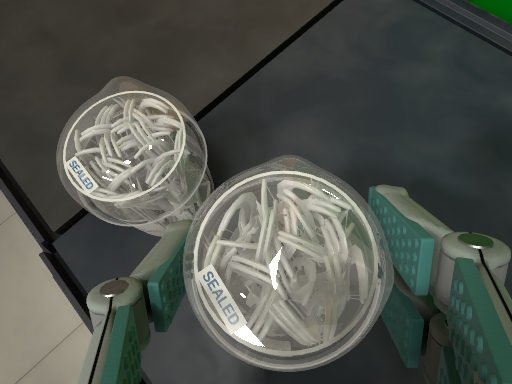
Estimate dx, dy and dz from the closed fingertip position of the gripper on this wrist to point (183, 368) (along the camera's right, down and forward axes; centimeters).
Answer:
(-5.2, 7.7, 6.1)

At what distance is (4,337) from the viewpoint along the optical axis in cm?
127.3

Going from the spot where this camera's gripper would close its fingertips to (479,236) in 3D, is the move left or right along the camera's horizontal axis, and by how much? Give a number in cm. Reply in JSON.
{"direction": "right", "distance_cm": 4.7}

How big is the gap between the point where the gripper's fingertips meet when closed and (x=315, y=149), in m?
0.122

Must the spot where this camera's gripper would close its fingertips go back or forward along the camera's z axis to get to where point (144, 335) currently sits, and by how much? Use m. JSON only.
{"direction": "back", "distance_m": 0.031}

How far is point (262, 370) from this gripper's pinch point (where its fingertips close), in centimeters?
9.6

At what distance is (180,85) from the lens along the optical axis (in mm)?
261

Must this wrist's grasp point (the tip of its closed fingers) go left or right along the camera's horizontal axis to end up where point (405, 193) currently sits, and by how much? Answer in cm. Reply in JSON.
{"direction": "right", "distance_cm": 4.5}

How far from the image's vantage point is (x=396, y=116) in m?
0.236

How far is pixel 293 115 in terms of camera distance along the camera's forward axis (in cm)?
24.3

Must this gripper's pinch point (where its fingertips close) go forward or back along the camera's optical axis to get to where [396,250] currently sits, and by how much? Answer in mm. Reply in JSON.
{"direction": "back", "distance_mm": 22}

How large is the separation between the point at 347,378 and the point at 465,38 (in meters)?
0.259

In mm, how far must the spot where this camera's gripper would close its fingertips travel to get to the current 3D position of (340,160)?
120

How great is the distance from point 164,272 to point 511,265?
20.2 cm

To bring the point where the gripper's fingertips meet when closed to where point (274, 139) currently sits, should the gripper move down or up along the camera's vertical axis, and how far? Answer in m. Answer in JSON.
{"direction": "up", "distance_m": 0.062}

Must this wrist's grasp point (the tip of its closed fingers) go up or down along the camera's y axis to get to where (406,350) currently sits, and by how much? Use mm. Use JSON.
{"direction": "down", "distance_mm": 24}

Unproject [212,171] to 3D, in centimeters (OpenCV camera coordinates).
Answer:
(-3.1, -1.4, 23.2)

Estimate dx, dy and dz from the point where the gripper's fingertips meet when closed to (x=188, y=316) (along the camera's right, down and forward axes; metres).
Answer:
(-0.051, 0.051, 0.071)

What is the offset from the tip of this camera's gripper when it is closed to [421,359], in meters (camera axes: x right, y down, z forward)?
(0.080, 0.068, 0.053)

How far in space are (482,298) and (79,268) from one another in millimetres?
221
